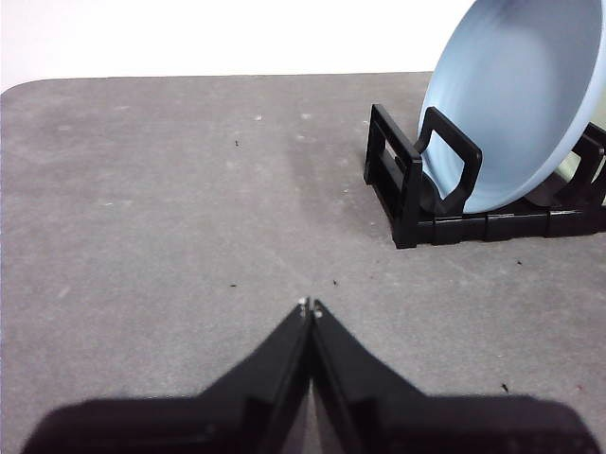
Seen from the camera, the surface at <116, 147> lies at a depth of 19 inches.
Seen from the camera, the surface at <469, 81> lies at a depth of 16 inches.
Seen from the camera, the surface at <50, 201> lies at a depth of 15 inches.
